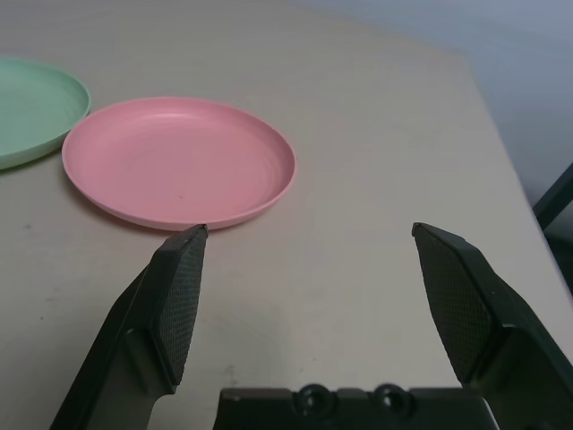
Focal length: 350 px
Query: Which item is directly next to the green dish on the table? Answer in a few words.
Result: a pink plate
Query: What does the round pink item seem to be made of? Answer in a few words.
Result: smooth plastic, it seems
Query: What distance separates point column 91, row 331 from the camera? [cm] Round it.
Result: 20
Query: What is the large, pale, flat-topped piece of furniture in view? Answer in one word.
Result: table
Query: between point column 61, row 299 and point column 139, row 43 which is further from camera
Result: point column 139, row 43
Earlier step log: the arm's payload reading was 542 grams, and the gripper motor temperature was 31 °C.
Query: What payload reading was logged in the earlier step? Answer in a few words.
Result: 542 grams
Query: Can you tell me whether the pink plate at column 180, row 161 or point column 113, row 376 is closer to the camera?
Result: point column 113, row 376
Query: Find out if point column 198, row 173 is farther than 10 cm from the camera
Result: yes
